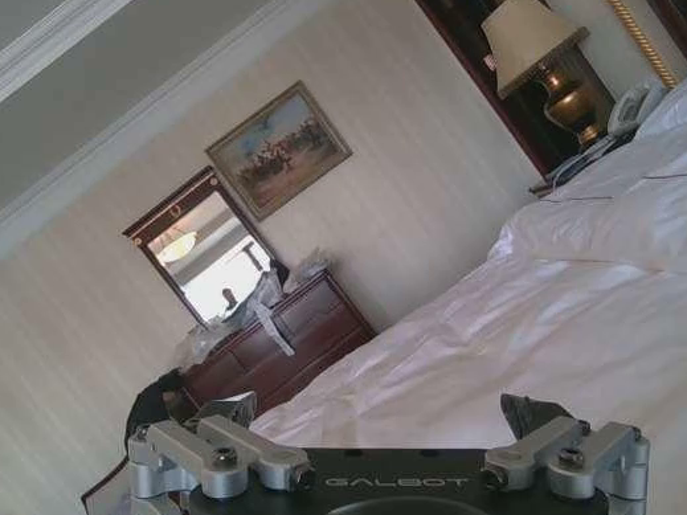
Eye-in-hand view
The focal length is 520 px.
I'd like the distance from the camera to the spot at pixel column 343, row 123. Give it in metres.

3.66 m.

How far does the spot at pixel column 53, row 113 sit from the spot at pixel column 152, row 19 in metres?

0.79 m.

Give the depth of the spot at pixel column 152, row 19 relative to the camera. Give it in metres.

2.91 m.

Tell me which of the spot at pixel column 327, row 101 and the spot at pixel column 53, row 113 sits nearer to the lens.

The spot at pixel column 53, row 113.

i need the depth for the spot at pixel column 54, row 416
Give it in metres.

3.64 m.

